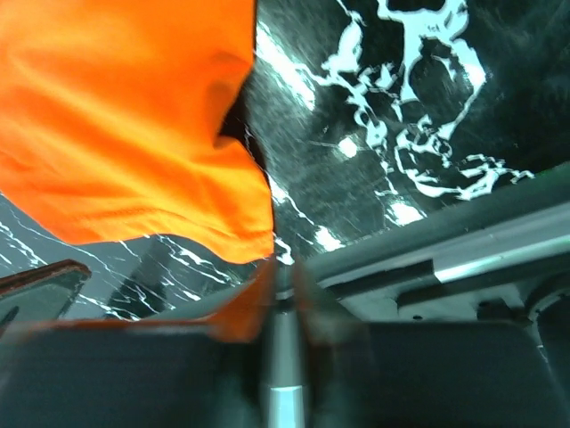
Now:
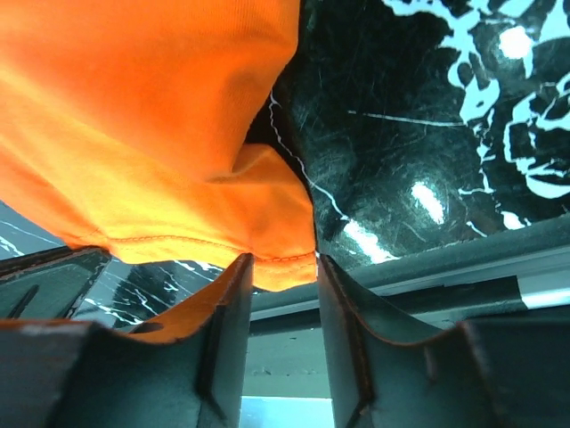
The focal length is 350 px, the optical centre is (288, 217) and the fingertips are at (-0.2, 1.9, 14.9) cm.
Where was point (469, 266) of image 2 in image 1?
[401, 253]
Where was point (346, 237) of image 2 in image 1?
[305, 230]
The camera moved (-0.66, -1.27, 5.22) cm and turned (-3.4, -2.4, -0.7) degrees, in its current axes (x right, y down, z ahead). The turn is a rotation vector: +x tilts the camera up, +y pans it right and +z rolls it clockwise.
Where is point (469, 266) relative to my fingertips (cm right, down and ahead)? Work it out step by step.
In image 1: (401, 253)
Lens distortion: small
Without the rotation = (401, 253) rotated by (3.4, 2.4, 0.7) degrees = (417, 234)
Shift in x = 417 - 469 = -52 px
Pixels from centre = 417 - 288 = 129 px
Depth = (focal length × move right - pixels from centre × move ahead) / shift = (350 × (-0.66) - 129 × 5.22) / (-52) = (-231 - 673.38) / (-52) = -904.38 / (-52) = 17.4 cm
Right of the camera = (x - centre x) × depth / focal length = (469 - 288) × 17.4 / 350 = 9.0 cm
Down from the camera = (y - centre y) × depth / focal length = (266 - 217) × 17.4 / 350 = 2.4 cm
Offset = (right, down, depth) - fingertips = (9.0, 2.4, 17.4) - (-0.2, 1.9, 14.9) = (9.2, 0.5, 2.5) cm
Would the fingertips close on that exact spot? no
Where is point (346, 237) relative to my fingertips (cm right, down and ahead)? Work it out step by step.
In image 1: (305, 230)
Lens distortion: small
Without the rotation = (305, 230) rotated by (3.4, 2.4, 0.7) degrees = (320, 210)
Shift in y = 210 - 237 = -27 px
Pixels from centre = 210 - 217 = -7 px
Depth = (focal length × move down - pixels from centre × move ahead) / shift = (350 × (-1.27) - (-7) × 5.22) / (-27) = (-444.5 - (-36.54)) / (-27) = -407.96 / (-27) = 15.1 cm
Right of the camera = (x - centre x) × depth / focal length = (346 - 288) × 15.1 / 350 = 2.5 cm
Down from the camera = (y - centre y) × depth / focal length = (237 - 217) × 15.1 / 350 = 0.9 cm
Offset = (right, down, depth) - fingertips = (2.5, 0.9, 15.1) - (-0.2, 1.9, 14.9) = (2.7, -1.0, 0.2) cm
Would the fingertips close on that exact spot? maybe
